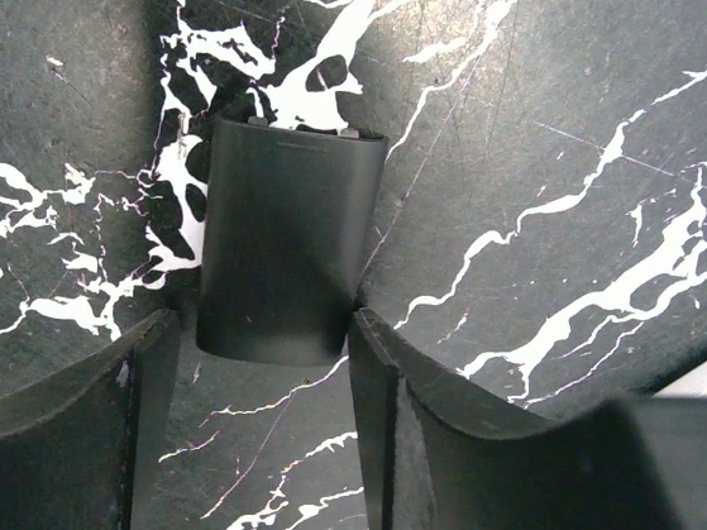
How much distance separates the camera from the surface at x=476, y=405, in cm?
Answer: Approximately 8.3 centimeters.
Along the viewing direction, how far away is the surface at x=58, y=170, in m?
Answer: Approximately 0.121 meters.
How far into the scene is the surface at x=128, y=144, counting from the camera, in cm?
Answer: Approximately 11.9 centimeters.
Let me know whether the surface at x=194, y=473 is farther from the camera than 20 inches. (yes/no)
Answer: No.
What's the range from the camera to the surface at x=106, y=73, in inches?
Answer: Approximately 4.4 inches.
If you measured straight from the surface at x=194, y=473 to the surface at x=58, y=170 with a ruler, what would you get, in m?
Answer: Approximately 0.113 meters.
